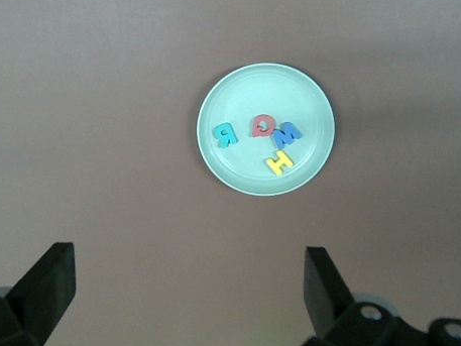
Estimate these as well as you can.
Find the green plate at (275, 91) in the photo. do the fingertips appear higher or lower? lower
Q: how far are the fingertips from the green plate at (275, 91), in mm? 443 millimetres
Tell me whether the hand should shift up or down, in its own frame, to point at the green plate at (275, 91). up
